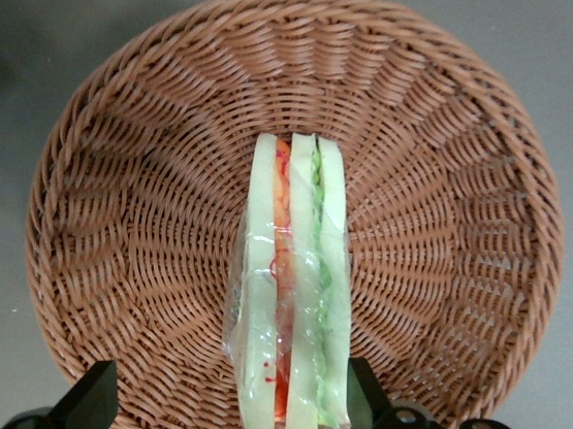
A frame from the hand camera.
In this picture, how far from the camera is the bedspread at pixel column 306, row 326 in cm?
I can't tell, because I don't see any bedspread.
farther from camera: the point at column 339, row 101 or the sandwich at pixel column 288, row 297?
the point at column 339, row 101
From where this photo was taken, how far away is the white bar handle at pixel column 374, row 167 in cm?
I'd need a view that shows the white bar handle, and this one doesn't.
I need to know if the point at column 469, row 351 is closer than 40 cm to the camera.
yep
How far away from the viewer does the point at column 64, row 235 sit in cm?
about 22.6 cm
